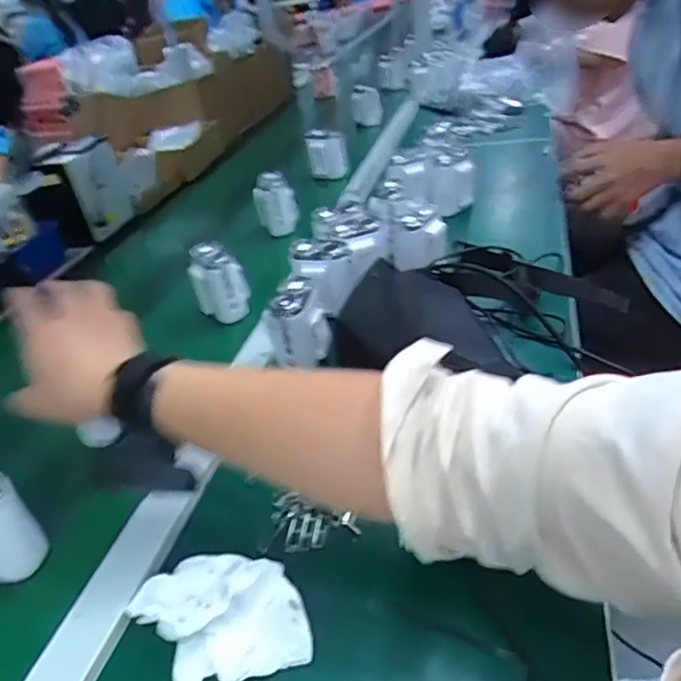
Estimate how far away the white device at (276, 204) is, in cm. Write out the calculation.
Edges: (266, 171), (285, 237)
Real size: about 10.6 cm
Size in the image = sqrt((285 - 266)^2 + (237 - 171)^2) = 69 px
Focal length: about 570 px
Distance from the camera = focal length * real size / size in the image = 570 * 10.6 / 69 = 87.6 cm
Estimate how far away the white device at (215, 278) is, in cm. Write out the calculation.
Edges: (205, 242), (233, 324)
Real size: about 10.5 cm
Size in the image = sqrt((233 - 205)^2 + (324 - 242)^2) = 87 px
Distance from the camera = focal length * real size / size in the image = 570 * 10.5 / 87 = 68.8 cm
